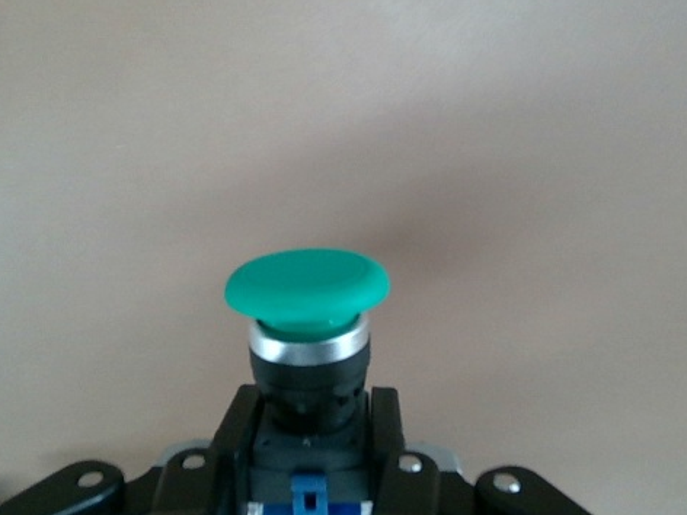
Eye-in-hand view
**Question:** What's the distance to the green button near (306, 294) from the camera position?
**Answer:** 5.0in.

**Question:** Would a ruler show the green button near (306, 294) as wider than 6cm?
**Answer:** No.

